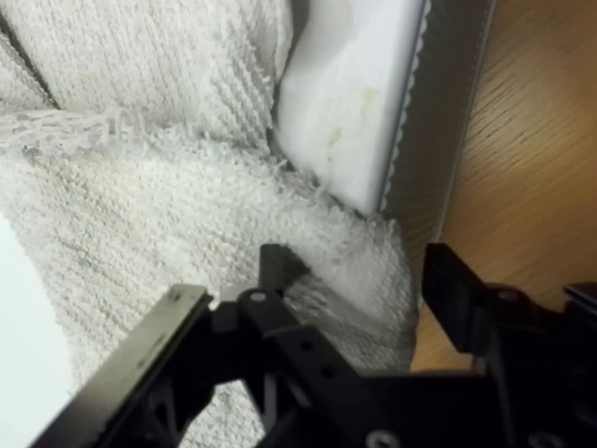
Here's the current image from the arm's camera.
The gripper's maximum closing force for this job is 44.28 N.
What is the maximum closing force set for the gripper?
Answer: 44.28 N
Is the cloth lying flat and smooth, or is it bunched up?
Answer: It is bunched up, with visible folds.
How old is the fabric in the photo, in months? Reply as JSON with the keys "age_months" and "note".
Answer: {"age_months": null, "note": "The fabric's age can't be told from a photo."}
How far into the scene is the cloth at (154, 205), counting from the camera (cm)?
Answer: 18.9 centimetres
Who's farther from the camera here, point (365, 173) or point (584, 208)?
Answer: point (584, 208)
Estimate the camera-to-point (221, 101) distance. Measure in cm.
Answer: 16.8 centimetres
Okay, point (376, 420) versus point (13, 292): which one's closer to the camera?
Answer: point (376, 420)
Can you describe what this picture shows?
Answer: A close-up from a gripper's camera shows its black fingers at a pale, fuzzy cloth, beside a white object with a grey ridged edge and a brown wood-like surface.
